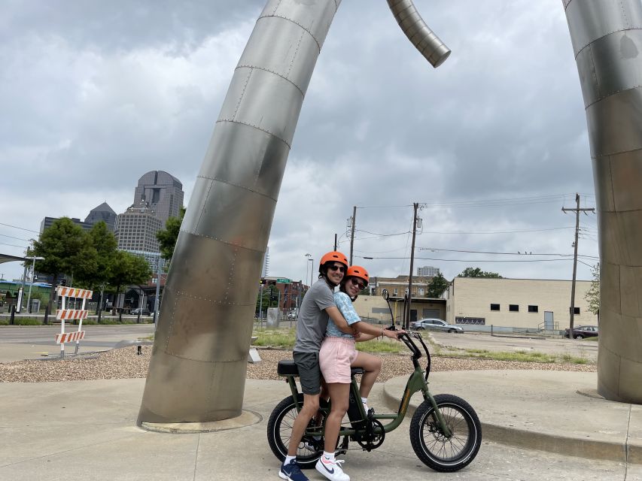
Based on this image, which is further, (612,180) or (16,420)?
(612,180)

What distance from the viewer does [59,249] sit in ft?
109

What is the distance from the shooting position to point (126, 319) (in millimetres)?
54500

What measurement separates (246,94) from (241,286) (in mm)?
2270

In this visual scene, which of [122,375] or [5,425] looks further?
[122,375]

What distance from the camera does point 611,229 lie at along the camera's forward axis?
666 centimetres

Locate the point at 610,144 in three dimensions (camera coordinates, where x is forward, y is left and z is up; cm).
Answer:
(662, -383, 127)

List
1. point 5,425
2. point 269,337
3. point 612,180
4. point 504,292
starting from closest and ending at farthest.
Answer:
point 5,425 < point 612,180 < point 269,337 < point 504,292

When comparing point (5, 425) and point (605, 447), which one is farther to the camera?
point (5, 425)

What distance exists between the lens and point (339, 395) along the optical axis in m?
3.78

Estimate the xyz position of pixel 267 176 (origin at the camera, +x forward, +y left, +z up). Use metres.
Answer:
(5.75, 0.61, 0.74)

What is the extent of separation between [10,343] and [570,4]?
727 inches

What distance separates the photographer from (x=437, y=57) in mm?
10430

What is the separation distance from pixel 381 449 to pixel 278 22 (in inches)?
197

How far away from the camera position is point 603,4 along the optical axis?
6.86 m

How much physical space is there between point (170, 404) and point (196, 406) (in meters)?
0.27

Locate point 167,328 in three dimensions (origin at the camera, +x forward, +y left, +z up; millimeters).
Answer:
(5371, 1645, -939)

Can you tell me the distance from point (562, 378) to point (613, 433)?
5.46m

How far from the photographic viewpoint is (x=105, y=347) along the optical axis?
54.6 feet

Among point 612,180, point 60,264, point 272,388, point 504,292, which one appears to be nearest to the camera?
point 612,180

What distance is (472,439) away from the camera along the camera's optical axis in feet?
13.0

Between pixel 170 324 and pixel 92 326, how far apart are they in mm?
32649

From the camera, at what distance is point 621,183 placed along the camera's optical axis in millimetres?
6508
